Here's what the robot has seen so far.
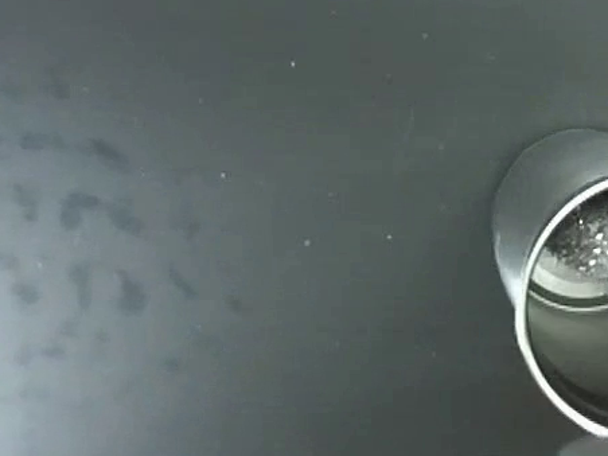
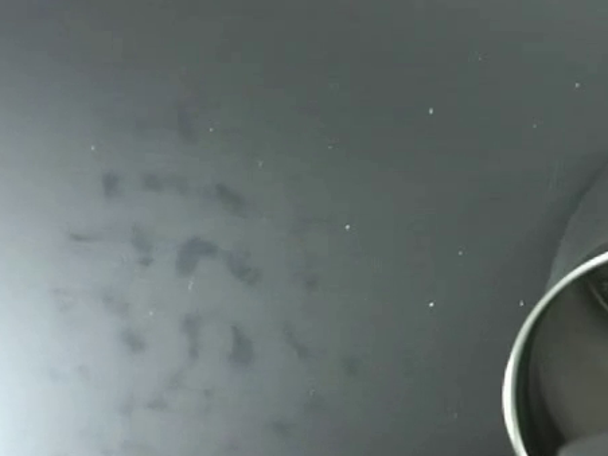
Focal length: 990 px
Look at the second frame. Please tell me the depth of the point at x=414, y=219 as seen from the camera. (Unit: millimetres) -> 487
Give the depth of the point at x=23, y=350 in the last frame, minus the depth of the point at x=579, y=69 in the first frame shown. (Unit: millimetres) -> 87
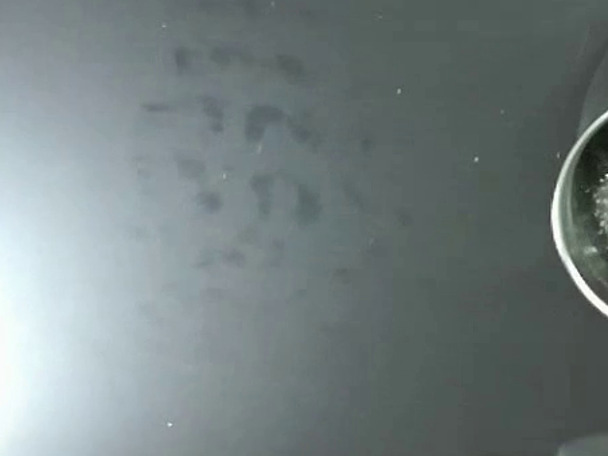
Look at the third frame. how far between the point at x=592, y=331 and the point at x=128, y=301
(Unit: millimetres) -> 295
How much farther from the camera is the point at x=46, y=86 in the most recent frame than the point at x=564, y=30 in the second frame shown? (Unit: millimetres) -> 191
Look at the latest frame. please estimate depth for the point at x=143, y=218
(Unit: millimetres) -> 642
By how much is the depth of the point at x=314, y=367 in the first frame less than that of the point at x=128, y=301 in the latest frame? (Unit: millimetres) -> 92
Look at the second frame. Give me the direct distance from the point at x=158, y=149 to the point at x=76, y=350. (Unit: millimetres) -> 123
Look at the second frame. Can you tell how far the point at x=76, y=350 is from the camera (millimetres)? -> 571
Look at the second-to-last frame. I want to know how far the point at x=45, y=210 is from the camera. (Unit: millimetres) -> 561
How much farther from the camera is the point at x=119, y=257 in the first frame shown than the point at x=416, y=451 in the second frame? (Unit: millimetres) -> 78
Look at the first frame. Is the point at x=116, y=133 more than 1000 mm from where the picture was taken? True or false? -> false
